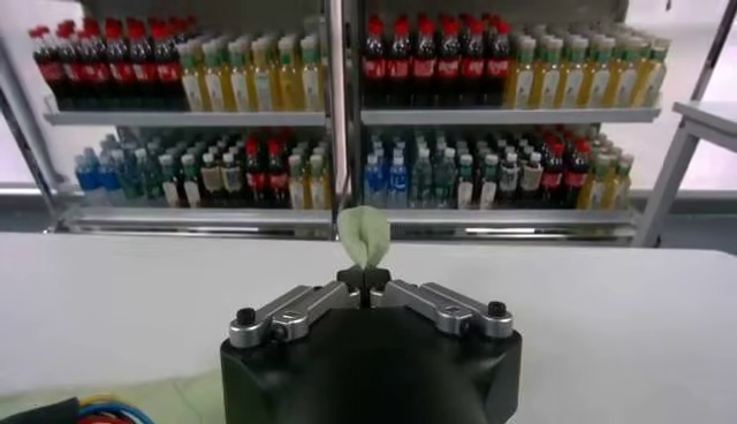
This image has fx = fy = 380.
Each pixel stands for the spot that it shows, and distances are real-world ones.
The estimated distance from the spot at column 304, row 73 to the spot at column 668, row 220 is 1.9 meters.
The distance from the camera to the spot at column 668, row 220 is 1.9 meters.
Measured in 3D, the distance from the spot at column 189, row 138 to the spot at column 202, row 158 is 0.2 meters.
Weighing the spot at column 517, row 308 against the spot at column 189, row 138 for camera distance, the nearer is the spot at column 517, row 308.
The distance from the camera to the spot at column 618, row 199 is 1.2 meters.
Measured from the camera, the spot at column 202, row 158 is 1.3 meters away.
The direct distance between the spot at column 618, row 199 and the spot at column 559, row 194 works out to 0.2 meters.
